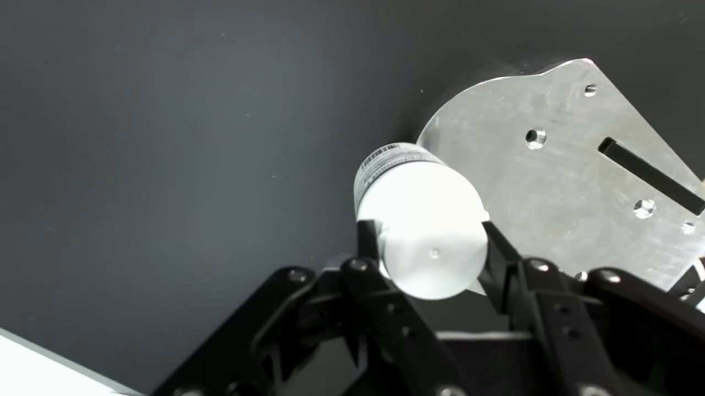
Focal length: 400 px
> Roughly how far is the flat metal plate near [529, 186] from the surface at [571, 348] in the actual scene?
23.6 cm
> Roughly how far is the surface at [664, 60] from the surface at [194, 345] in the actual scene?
44.3 cm
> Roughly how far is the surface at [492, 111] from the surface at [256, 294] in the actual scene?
23.0 cm
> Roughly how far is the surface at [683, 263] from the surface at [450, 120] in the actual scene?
21.7 cm
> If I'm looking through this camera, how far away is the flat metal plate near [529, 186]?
29.9 cm
